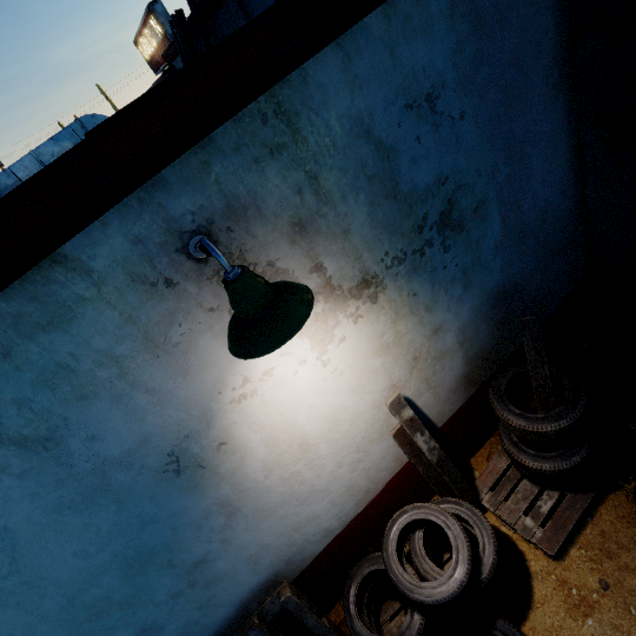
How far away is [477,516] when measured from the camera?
3.09m

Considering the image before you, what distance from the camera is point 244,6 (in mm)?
5314

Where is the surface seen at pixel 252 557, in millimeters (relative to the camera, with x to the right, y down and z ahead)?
(-513, 1869, 2965)

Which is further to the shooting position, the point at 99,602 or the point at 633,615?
the point at 633,615

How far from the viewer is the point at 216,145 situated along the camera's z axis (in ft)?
5.90

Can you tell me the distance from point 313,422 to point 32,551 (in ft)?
5.88

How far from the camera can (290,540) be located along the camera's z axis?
10.2 feet

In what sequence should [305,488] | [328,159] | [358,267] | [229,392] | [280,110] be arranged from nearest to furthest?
[280,110] < [328,159] < [229,392] < [358,267] < [305,488]

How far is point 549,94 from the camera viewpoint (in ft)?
9.31

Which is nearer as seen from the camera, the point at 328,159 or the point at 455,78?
the point at 328,159

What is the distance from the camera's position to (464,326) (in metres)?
3.30

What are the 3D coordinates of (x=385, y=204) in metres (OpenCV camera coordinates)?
(0.43, -0.73, 2.43)

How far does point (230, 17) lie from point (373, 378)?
6.22 meters

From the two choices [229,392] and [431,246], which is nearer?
[229,392]

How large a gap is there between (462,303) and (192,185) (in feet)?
7.63

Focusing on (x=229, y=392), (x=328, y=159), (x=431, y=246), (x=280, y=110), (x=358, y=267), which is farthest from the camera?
(x=431, y=246)

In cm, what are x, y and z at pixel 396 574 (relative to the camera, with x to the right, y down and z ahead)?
(58, 192, 289)

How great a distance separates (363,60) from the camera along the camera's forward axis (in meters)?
2.02

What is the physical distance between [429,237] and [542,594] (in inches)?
119

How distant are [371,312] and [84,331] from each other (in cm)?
177

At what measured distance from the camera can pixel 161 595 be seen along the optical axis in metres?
2.63

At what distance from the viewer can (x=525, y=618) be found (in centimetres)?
314

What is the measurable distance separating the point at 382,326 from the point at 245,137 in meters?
1.59
